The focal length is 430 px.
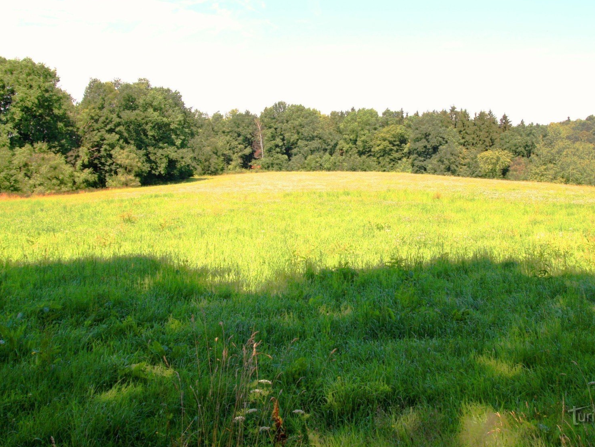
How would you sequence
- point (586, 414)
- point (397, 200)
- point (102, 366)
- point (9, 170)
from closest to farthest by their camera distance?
point (586, 414)
point (102, 366)
point (397, 200)
point (9, 170)

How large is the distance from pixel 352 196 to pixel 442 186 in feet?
38.1

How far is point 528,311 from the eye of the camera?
18.0 ft

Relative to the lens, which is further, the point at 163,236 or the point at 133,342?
the point at 163,236

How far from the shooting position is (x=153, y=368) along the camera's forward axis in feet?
14.1

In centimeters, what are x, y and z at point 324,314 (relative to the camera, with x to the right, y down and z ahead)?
(37, 120, 571)

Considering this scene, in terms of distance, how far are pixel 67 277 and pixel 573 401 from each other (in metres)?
7.57

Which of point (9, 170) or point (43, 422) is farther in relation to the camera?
point (9, 170)

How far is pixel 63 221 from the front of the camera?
56.2 feet

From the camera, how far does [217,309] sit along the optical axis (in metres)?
5.92

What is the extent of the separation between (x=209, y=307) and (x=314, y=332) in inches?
66.8

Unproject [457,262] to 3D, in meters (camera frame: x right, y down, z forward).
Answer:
(3.15, 0.76, 8.24)

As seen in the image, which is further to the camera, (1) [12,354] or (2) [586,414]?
(1) [12,354]

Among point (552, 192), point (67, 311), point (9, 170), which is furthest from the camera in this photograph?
point (9, 170)

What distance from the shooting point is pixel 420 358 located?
14.2ft

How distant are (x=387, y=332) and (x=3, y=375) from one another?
155 inches

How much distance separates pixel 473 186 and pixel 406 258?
2924 centimetres

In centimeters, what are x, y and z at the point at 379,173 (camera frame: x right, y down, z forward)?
(1190, -724, 6126)

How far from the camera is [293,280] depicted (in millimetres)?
7420

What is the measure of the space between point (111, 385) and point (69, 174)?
139 feet

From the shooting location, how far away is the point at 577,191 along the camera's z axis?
3012 centimetres

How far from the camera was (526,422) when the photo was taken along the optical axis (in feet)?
9.91

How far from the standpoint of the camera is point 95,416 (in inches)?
133
